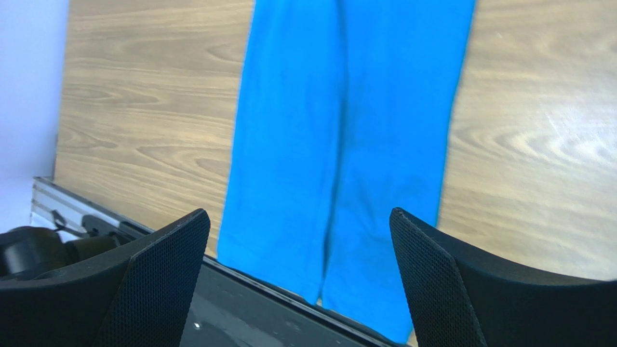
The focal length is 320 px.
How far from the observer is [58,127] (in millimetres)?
600

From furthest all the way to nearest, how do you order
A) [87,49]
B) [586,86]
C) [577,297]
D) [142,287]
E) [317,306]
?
1. [87,49]
2. [317,306]
3. [586,86]
4. [142,287]
5. [577,297]

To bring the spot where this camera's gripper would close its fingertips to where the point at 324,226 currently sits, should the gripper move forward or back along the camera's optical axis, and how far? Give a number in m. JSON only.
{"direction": "forward", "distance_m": 0.154}

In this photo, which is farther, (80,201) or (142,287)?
(80,201)

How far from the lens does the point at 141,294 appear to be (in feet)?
0.30

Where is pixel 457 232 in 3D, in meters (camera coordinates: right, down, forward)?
(0.120, 0.047, 0.254)

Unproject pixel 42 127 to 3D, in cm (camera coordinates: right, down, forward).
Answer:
(-50.1, -9.0, 58.5)

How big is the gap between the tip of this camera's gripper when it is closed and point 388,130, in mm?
161

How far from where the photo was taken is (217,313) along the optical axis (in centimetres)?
38.0

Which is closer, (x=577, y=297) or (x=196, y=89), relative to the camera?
(x=577, y=297)

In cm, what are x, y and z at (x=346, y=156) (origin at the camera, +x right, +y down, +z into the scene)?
(3.5, -1.8, 29.7)

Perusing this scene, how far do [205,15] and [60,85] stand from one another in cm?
38.8

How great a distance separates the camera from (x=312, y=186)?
314 millimetres

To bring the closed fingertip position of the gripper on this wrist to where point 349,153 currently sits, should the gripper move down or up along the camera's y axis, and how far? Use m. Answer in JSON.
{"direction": "up", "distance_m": 0.041}

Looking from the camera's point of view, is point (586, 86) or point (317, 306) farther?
point (317, 306)

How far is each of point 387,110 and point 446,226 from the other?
4.36 inches

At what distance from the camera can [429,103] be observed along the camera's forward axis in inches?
10.30

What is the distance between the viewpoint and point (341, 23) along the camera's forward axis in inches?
11.71

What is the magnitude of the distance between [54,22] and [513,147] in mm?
718

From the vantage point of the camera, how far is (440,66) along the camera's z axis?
10.12 inches

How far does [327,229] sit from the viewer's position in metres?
0.30

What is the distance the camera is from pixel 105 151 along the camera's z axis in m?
0.49

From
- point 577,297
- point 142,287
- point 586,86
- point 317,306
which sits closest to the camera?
point 577,297

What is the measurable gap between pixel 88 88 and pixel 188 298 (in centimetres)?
53.6

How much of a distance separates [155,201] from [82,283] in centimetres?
40.0

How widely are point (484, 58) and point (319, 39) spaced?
0.15m

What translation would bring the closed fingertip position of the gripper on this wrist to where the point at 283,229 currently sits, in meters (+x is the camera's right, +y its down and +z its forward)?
(-0.022, 0.036, 0.180)
